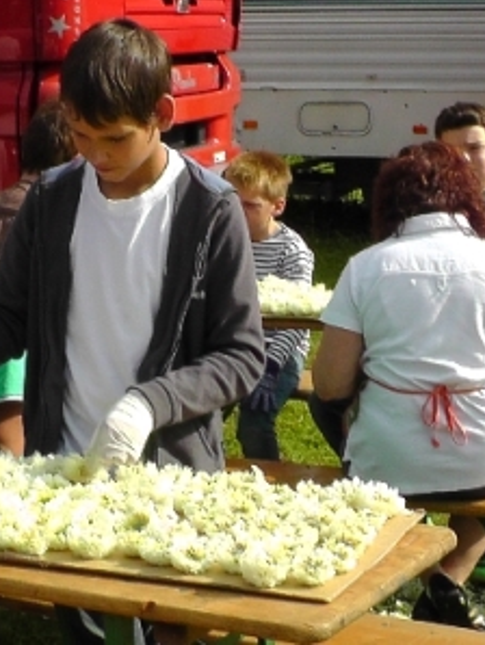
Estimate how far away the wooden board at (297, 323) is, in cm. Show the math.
Endpoints: (262, 322), (324, 324)
True span ≈ 19.4 cm
Span in pixels = √((324 - 262)² + (324 - 322)²) = 62 px
Focal length ≈ 1560 px
Depth = focal length × true span / span in pixels = 1560 × 19.4 / 62 = 488.1 cm
